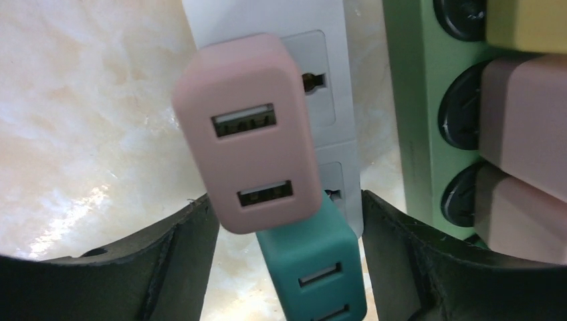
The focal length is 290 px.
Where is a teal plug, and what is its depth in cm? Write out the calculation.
Pixel: (309, 247)
Edges: (273, 284), (359, 252)
Size in pixels = √((359 − 273)² + (284 − 252)²) = 92 px
Actual size ≈ 2.5 cm
Depth = focal length × actual size / size in pixels = 290 × 2.5 / 92 = 7.9 cm
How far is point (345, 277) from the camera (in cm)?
8.1
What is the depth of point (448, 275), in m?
0.066
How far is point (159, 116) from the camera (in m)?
0.130
